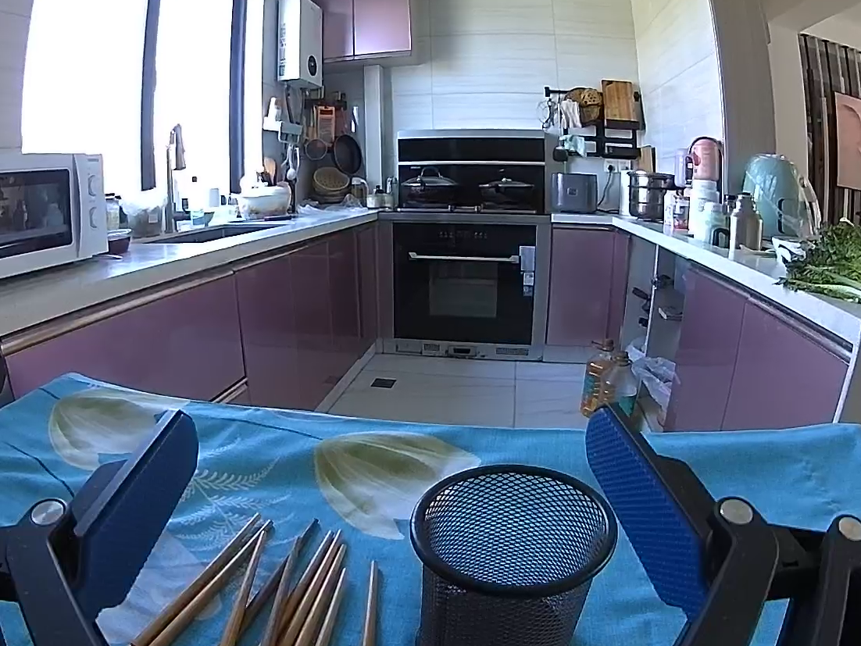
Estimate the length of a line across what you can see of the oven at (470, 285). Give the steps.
Real size ≈ 74.6 cm
Opposite edges: (393, 283), (537, 288)
Size in the image = √((537 − 393)² + (288 − 283)²) = 144 px
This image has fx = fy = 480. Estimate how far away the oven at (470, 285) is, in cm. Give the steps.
Distance = focal length × real size ÷ size in the image = 480 × 74.6 ÷ 144 = 248.7 cm
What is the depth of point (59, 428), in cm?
39.2
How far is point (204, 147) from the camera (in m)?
2.154
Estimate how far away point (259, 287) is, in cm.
135.7
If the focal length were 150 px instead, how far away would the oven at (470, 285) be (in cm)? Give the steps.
Distance = focal length × real size ÷ size in the image = 150 × 74.6 ÷ 144 = 77.7 cm
